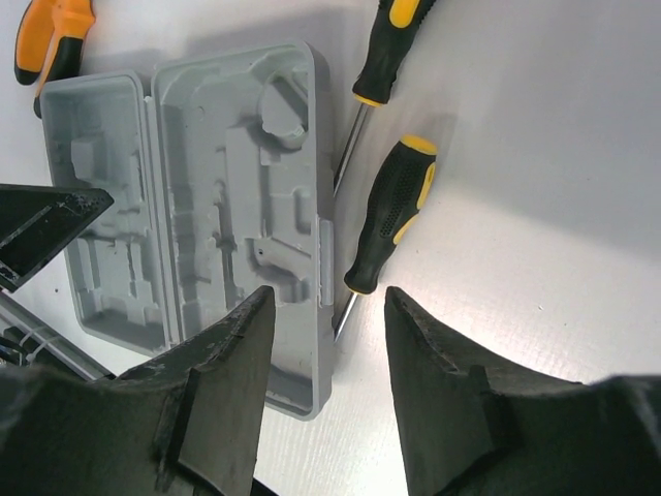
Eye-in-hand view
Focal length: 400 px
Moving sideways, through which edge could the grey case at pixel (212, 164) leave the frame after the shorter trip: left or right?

Left.

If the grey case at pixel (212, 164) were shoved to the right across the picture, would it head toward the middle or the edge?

The middle.

